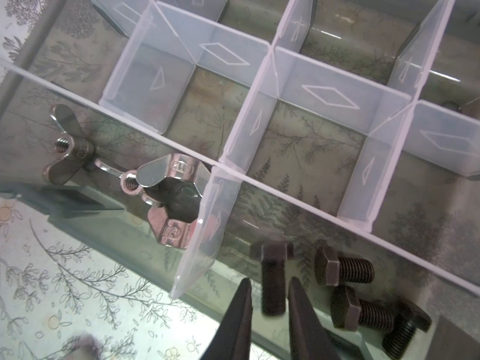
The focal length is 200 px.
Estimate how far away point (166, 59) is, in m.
0.135
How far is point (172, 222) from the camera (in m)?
0.137
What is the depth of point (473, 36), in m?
0.120
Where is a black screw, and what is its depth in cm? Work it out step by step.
Pixel: (337, 269)
Edge pixels: (314, 265), (372, 265)
Span in pixels = 372 - 314 = 58 px
Real span ≈ 3.6 cm
Distance from the camera = focal length × real span / span in pixels = 200 × 3.6 / 58 = 12.4 cm
